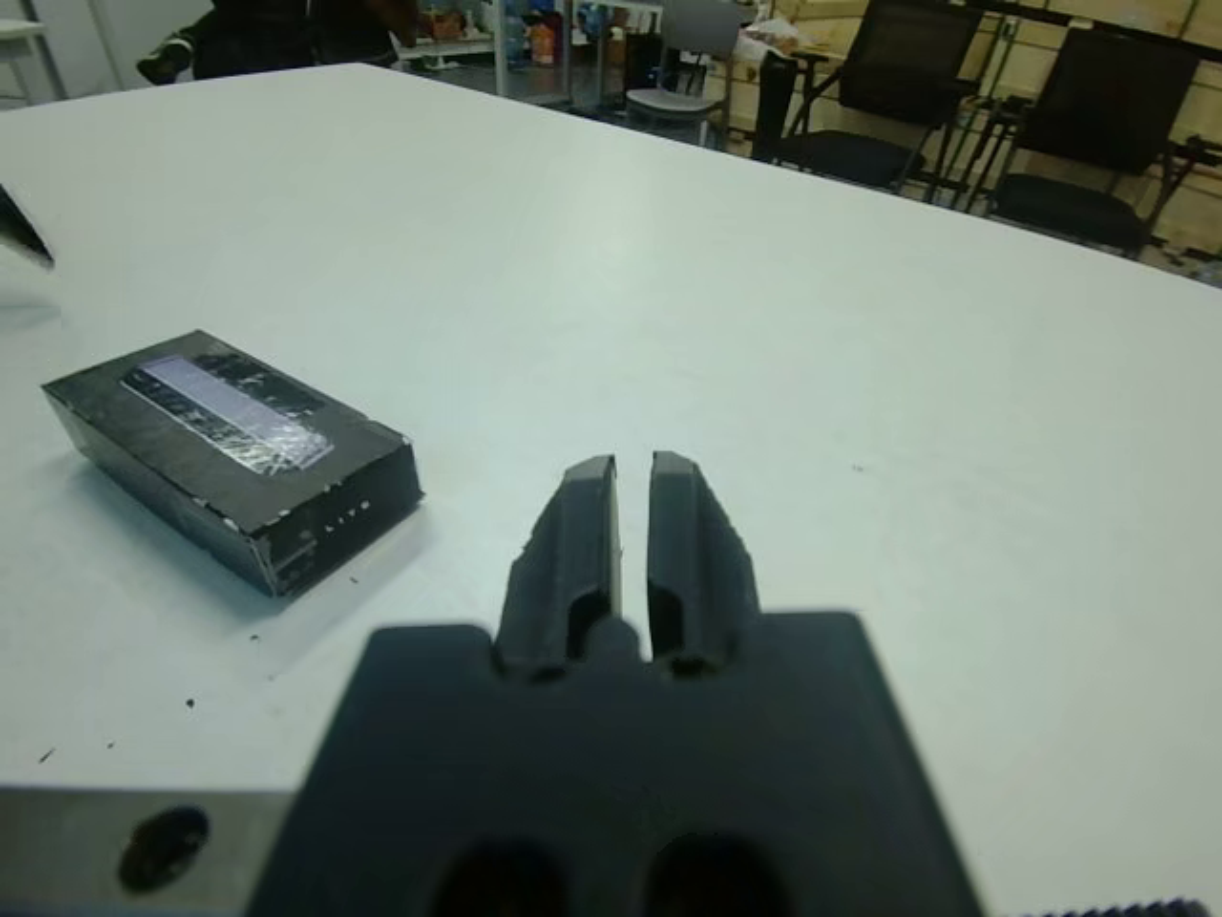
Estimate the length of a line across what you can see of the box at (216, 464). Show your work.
Physical span ~ 5.9 cm
Edges: (172, 526), (282, 375)
Span in the image = sqrt((282 - 172)**2 + (526 - 375)**2) = 187 px
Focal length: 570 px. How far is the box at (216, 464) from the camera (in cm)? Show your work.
Depth = focal length * physical span / span in the image = 570 * 5.9 / 187 = 18.0 cm
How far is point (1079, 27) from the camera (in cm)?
160.9
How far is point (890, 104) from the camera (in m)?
1.97
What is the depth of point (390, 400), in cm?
24.0
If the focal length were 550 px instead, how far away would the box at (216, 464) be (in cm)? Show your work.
Depth = focal length * physical span / span in the image = 550 * 5.9 / 187 = 17.4 cm
